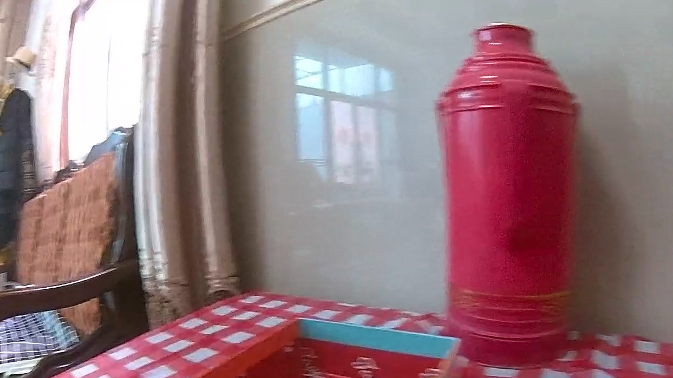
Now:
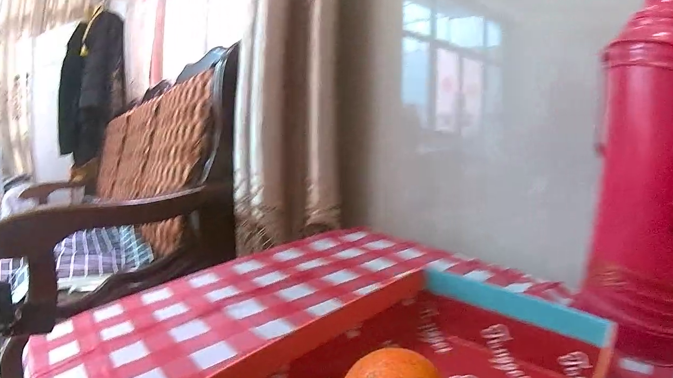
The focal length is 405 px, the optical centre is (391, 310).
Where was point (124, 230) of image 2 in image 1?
[48, 315]
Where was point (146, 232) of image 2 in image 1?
[68, 315]
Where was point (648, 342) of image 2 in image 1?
[511, 349]
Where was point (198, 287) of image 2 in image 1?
[118, 360]
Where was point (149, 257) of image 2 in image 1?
[74, 338]
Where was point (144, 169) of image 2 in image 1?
[59, 252]
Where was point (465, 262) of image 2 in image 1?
[349, 309]
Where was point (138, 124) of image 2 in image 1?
[51, 207]
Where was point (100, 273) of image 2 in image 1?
[32, 357]
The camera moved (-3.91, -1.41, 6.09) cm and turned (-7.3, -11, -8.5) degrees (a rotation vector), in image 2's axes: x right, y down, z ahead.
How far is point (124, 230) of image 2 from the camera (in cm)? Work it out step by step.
Same point in image 1: (48, 315)
Lens distortion: too large to triangulate
Depth by eye ~ 97.1 cm
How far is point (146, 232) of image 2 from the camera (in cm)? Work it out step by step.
Same point in image 1: (68, 315)
Lens distortion: too large to triangulate
Depth by eye ~ 92.1 cm
